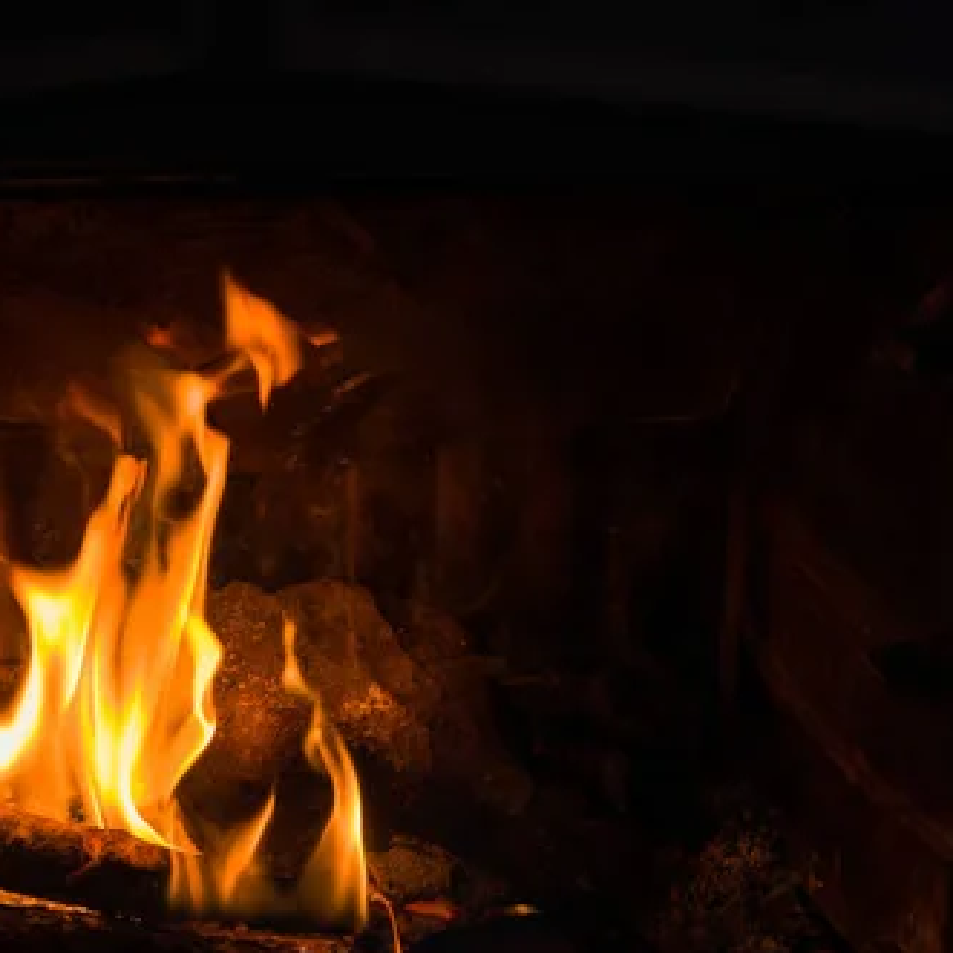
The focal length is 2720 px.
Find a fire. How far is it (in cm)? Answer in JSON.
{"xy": [136, 652], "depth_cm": 101.3}
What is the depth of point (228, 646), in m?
1.01
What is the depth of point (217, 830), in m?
1.00
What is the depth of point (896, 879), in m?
0.88
